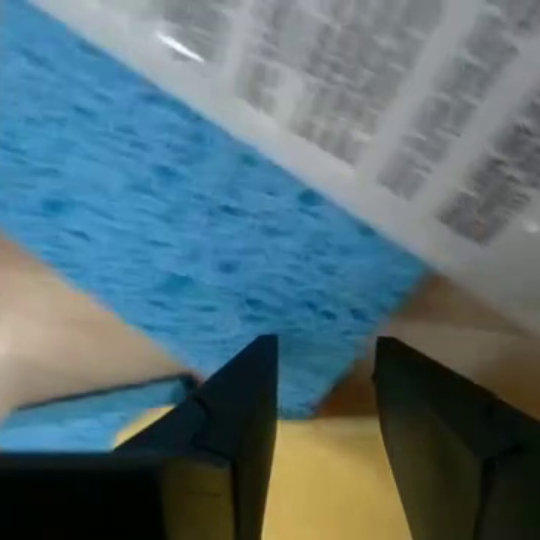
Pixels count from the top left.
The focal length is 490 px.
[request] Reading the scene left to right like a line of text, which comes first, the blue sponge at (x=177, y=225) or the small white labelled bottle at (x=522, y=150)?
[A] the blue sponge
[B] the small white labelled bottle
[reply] [A] the blue sponge
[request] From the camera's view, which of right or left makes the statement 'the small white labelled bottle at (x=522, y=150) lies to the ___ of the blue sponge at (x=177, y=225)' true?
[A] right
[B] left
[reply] [A] right
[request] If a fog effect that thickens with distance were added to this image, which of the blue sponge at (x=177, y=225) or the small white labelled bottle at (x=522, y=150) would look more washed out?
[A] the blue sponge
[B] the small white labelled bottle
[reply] [A] the blue sponge
